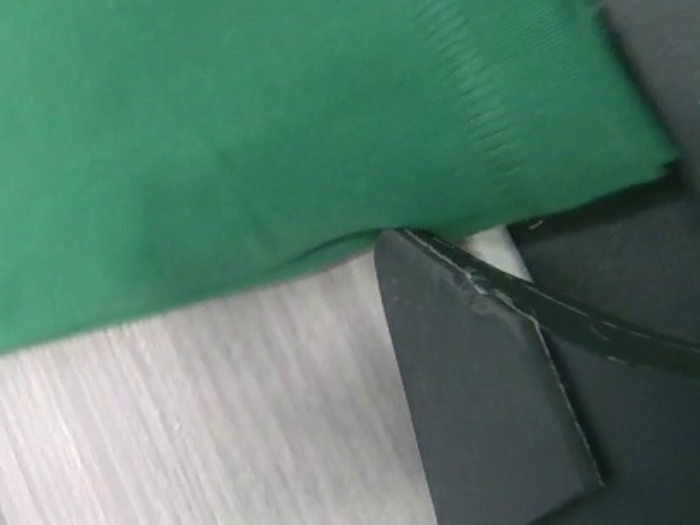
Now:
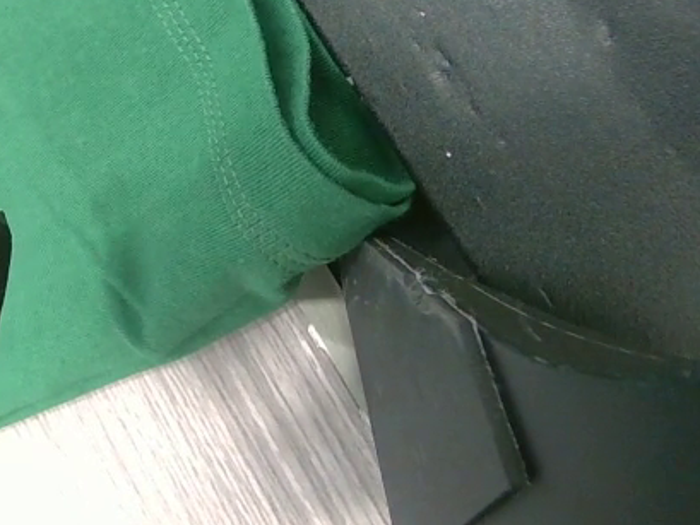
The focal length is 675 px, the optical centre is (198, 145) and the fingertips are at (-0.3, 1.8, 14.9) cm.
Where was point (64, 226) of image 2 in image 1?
[190, 130]
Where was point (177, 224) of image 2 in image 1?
[340, 134]
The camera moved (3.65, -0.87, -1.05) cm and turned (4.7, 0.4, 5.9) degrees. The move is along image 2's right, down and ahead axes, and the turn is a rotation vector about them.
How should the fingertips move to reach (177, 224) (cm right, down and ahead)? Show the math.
Same point in image 1: (340, 134)
Lens distortion: small
Without the rotation = (340, 134) rotated by (-4.7, -0.4, -5.9) degrees = (336, 175)
Disparity in x = 336 - 177 = 159 px
Pixels from centre = 336 - 198 = 138 px
Depth = (focal length * move right - pixels from centre * move ahead) / disparity = (675 * 3.65 - 138 * (-1.05)) / 159 = (2463.75 - (-144.9)) / 159 = 2608.65 / 159 = 16.4 cm
Right of the camera = (x - centre x) * depth / focal length = (177 - 198) * 16.4 / 675 = -0.5 cm
Down from the camera = (y - centre y) * depth / focal length = (224 - 145) * 16.4 / 675 = 1.9 cm
Offset = (right, down, depth) - fingertips = (-0.5, 1.9, 16.4) - (-0.3, 1.8, 14.9) = (-0.2, 0.1, 1.5) cm
Between the fingers? maybe
